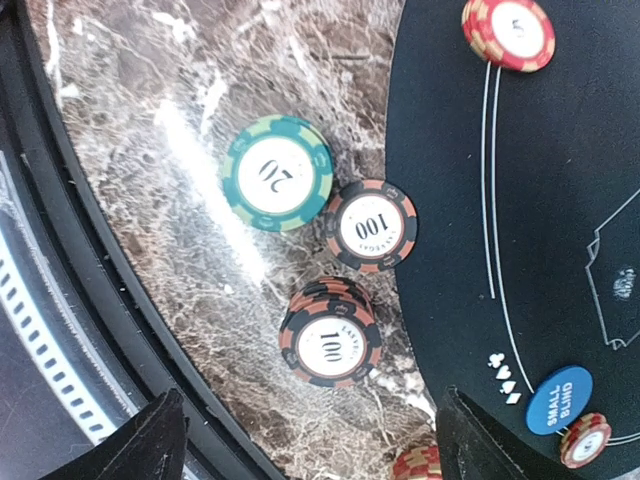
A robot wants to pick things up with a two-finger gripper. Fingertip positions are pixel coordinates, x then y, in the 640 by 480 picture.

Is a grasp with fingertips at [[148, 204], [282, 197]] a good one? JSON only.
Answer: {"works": false, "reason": "finger_hits_object"}

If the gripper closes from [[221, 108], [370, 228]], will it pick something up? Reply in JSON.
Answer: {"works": true}

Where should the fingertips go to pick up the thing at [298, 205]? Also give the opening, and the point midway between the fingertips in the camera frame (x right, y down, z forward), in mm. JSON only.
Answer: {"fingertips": [[276, 249], [299, 99]], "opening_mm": 63, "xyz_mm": [-10, -27, 139]}

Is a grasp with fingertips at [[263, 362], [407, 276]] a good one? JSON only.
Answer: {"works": true}

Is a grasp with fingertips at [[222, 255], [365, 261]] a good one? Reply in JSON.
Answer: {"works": false, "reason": "slips"}

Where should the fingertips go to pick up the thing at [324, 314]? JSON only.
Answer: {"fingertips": [[262, 318], [400, 327]]}

